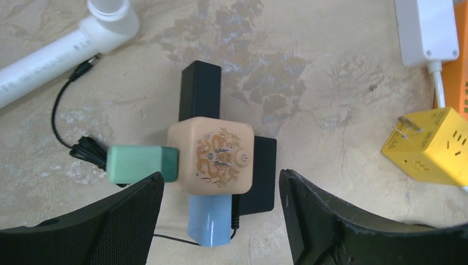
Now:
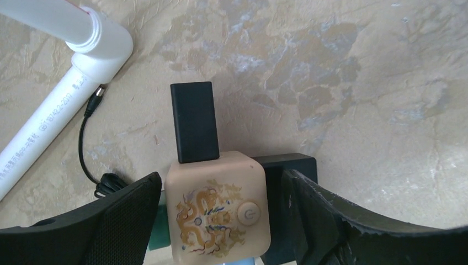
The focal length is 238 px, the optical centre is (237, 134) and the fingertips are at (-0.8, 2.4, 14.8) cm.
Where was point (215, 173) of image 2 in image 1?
[225, 124]
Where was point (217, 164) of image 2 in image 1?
[225, 120]
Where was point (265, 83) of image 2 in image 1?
[242, 85]
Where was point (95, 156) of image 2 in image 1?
[71, 120]
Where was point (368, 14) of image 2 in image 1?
[312, 55]
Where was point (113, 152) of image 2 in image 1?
[93, 118]
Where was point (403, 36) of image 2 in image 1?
[330, 74]
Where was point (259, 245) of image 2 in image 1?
[245, 184]
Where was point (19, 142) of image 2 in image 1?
out of view
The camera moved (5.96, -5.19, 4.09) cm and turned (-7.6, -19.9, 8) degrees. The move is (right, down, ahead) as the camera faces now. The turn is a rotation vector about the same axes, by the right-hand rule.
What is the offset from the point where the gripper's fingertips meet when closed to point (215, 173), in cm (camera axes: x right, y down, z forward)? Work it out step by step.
Same point in image 1: (225, 124)
Lens distortion: small
Corrected for the turn = (225, 124) rotated by (7.6, 19.9, -8) degrees = (306, 86)
Parallax in x = 306 - 215 = 91 px
Pixels from centre = 306 - 237 = 69 px
Depth = (focal length * move right - pixels from centre * move ahead) / parallax = (238 * 5.96 - 69 * 4.09) / 91 = (1418.48 - 282.21) / 91 = 1136.27 / 91 = 12.5 cm
Right of the camera = (x - centre x) * depth / focal length = (215 - 237) * 12.5 / 238 = -1.2 cm
Down from the camera = (y - centre y) * depth / focal length = (173 - 134) * 12.5 / 238 = 2.0 cm
From the fingertips = (right, down, depth) - fingertips = (-1.2, 2.0, 12.5) - (-0.8, 2.4, 14.8) = (-0.4, -0.4, -2.3) cm
Between the fingers? no
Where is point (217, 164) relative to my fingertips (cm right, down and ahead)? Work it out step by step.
Same point in image 1: (225, 120)
Lens distortion: small
Corrected for the turn = (225, 120) rotated by (7.6, 19.9, -8) degrees = (306, 82)
Parallax in x = 306 - 217 = 89 px
Pixels from centre = 306 - 237 = 69 px
Depth = (focal length * move right - pixels from centre * move ahead) / parallax = (238 * 5.96 - 69 * 4.09) / 89 = (1418.48 - 282.21) / 89 = 1136.27 / 89 = 12.8 cm
Right of the camera = (x - centre x) * depth / focal length = (217 - 237) * 12.8 / 238 = -1.1 cm
Down from the camera = (y - centre y) * depth / focal length = (164 - 134) * 12.8 / 238 = 1.6 cm
From the fingertips = (right, down, depth) - fingertips = (-1.1, 1.6, 12.8) - (-0.8, 2.4, 14.8) = (-0.3, -0.8, -2.0) cm
Between the fingers? no
